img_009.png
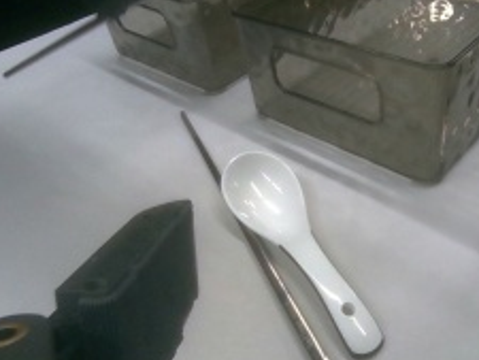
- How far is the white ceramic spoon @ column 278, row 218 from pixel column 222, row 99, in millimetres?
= 144
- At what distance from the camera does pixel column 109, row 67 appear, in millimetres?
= 456
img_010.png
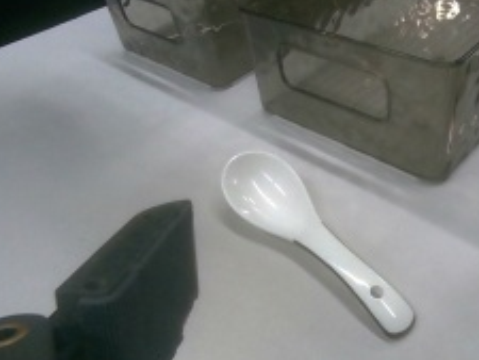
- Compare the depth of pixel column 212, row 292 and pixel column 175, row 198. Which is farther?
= pixel column 175, row 198
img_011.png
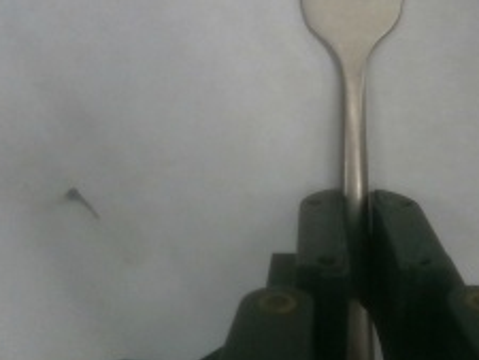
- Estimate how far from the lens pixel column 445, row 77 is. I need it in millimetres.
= 101
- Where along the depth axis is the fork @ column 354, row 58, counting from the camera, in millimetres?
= 94
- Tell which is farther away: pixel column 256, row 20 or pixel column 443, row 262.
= pixel column 256, row 20
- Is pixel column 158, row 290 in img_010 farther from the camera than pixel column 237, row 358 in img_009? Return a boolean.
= False
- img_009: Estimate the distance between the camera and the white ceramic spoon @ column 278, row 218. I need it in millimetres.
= 262
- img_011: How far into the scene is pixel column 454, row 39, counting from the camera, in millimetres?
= 100
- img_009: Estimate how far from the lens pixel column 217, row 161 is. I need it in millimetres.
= 315
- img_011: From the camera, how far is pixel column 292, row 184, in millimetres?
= 110
